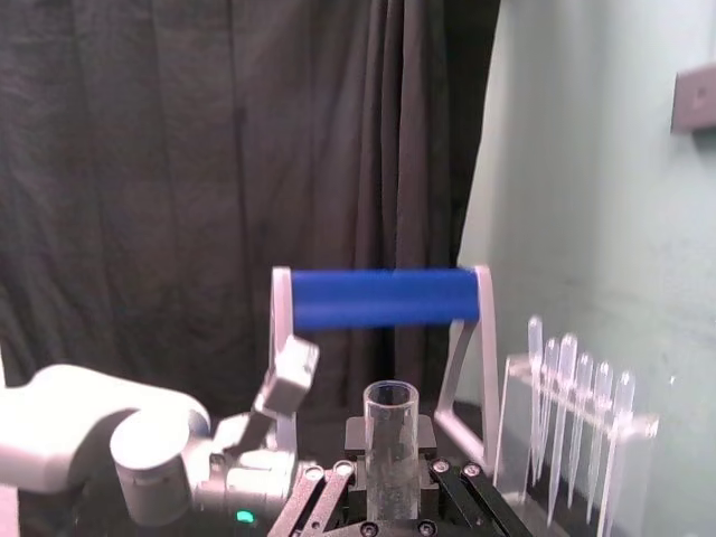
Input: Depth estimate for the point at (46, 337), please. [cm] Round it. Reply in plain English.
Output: The z-distance from the camera to the point at (46, 337) is 125 cm.
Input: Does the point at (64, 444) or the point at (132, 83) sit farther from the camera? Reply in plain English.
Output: Between the point at (64, 444) and the point at (132, 83), the one lying at greater depth is the point at (132, 83).
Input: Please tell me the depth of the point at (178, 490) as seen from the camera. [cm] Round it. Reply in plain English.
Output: Relative to the camera, the point at (178, 490) sits at a depth of 36 cm.
